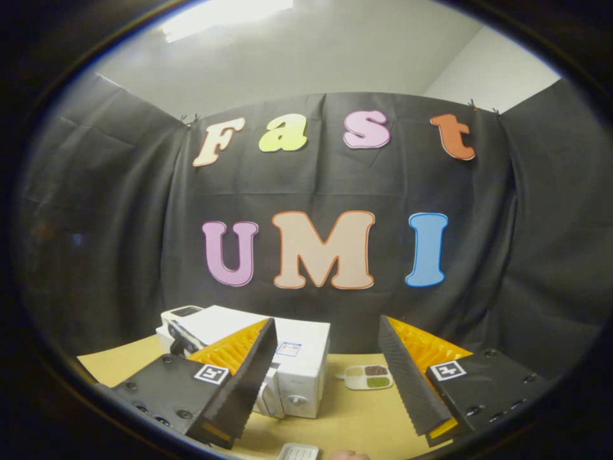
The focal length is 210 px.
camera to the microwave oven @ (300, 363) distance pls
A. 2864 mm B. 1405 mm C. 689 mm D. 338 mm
D
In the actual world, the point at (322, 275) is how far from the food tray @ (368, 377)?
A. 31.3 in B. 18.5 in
B
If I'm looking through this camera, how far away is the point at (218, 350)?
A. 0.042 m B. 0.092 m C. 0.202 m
B
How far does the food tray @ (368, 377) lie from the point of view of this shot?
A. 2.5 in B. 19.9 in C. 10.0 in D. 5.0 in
B
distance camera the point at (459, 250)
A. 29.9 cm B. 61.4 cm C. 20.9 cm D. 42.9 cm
B
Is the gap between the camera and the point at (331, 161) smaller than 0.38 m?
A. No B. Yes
A
